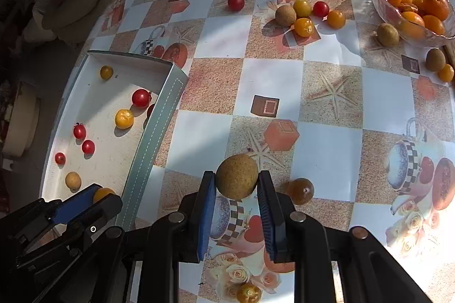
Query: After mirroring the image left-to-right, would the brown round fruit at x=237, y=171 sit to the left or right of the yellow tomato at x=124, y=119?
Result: Left.
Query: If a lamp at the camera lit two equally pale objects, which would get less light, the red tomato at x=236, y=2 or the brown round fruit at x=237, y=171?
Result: The red tomato.
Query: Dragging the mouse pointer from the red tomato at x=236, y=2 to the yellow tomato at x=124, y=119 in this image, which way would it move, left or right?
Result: Left.
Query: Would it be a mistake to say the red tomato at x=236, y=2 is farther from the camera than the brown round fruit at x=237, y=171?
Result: No.
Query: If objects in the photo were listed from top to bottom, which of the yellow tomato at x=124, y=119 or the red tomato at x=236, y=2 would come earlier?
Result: The red tomato.
